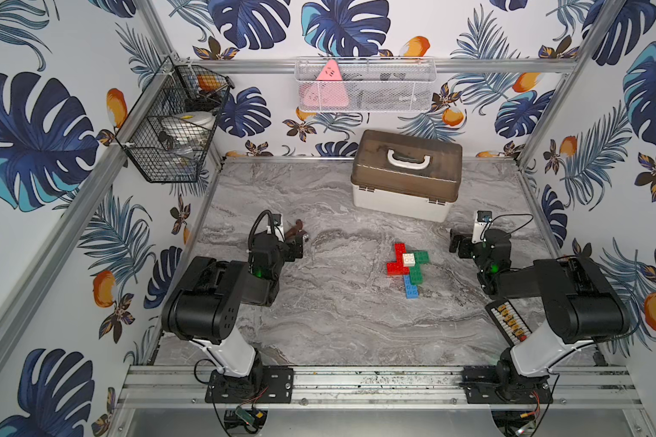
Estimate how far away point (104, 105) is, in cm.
71.0
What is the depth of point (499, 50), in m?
0.933
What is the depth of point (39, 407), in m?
0.550
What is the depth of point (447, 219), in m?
1.050
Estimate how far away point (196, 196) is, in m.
1.133
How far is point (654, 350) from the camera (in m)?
0.713
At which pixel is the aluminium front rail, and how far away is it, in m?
(144, 387), 0.780 m
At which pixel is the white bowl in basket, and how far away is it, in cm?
(184, 126), 81.1 cm
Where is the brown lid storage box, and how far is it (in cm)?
(393, 175), 92.8 cm
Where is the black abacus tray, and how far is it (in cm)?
(504, 314), 85.1 cm
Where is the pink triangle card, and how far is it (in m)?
(329, 90), 0.911 m
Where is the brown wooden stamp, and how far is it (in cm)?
(293, 231), 100.5 cm
